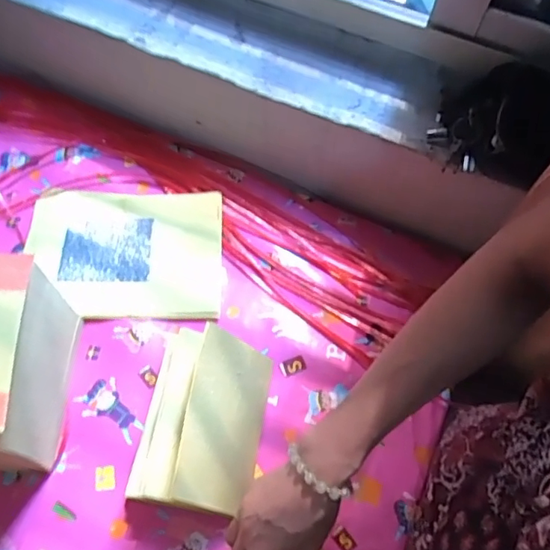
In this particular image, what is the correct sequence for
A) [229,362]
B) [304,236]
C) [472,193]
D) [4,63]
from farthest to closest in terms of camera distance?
[4,63]
[304,236]
[472,193]
[229,362]

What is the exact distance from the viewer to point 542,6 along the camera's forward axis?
549mm

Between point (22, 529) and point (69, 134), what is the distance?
1.599 ft

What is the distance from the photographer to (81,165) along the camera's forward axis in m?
0.703

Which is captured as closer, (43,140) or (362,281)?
(362,281)

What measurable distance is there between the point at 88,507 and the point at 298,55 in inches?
21.37

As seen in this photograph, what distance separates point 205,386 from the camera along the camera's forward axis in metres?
0.494

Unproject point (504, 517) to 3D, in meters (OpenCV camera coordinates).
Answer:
(0.163, 0.173, 0.376)

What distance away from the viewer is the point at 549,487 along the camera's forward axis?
0.977 ft

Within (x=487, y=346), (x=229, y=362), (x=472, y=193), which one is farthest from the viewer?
(x=472, y=193)

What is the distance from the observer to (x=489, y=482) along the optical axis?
404mm

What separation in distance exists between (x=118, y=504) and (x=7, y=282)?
0.242m

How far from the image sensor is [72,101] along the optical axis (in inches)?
29.45

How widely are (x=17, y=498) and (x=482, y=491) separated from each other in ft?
1.404

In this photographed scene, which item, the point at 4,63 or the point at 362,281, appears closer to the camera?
the point at 362,281

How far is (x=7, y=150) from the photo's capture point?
701 millimetres

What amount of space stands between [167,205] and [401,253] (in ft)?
0.985

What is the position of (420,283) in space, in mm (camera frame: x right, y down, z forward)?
(175, 10, 634)

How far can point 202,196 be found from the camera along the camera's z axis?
667 mm

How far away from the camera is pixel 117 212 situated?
667mm

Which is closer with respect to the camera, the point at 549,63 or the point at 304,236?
the point at 549,63

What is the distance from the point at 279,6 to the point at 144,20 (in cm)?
16.6

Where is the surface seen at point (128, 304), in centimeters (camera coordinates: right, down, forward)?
(-16.9, 3.4, 60.6)
